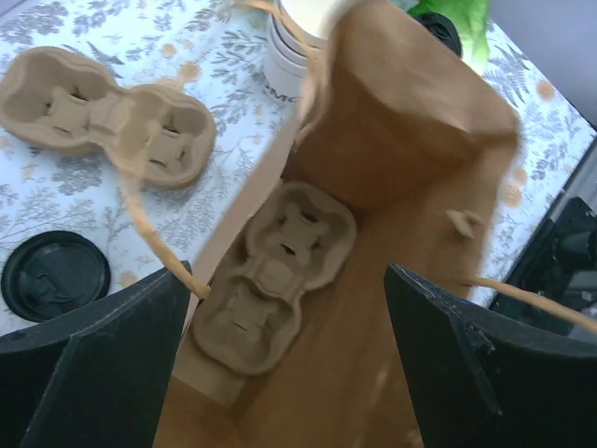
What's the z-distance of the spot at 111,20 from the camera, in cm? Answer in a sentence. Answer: From the lens, the spot at 111,20 is about 45.9 cm away.
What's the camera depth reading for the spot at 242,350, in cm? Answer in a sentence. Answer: The range from the camera to the spot at 242,350 is 38.2 cm.
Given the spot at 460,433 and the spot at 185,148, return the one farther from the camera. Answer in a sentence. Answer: Ranking the spot at 460,433 and the spot at 185,148 by depth, the farther comes out as the spot at 185,148.
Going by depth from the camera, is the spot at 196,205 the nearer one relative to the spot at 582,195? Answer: yep
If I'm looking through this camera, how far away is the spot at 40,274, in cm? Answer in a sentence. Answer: In camera coordinates, the spot at 40,274 has a depth of 36.3 cm.
